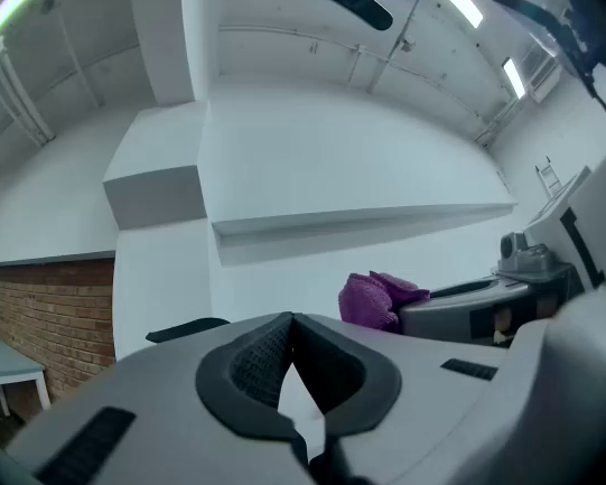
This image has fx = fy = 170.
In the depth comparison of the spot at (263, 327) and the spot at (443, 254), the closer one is the spot at (263, 327).
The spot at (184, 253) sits 53.2 centimetres from the camera.
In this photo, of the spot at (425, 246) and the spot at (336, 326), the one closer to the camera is the spot at (336, 326).
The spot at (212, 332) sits 7.4 centimetres from the camera.
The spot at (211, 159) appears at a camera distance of 66.0 centimetres.
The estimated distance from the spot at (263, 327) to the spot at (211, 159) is 82.6 centimetres.
